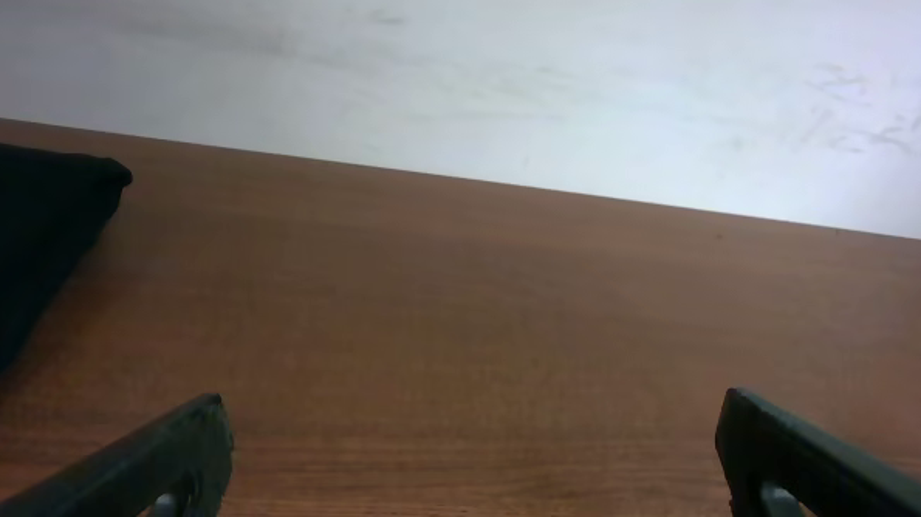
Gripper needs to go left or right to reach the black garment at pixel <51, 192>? left
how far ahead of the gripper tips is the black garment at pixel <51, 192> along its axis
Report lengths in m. approximately 0.244 metres
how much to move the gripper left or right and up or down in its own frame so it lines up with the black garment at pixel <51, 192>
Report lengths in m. left: 0.288 metres / down: 0.047 metres
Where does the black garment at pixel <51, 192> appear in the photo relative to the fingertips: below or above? above
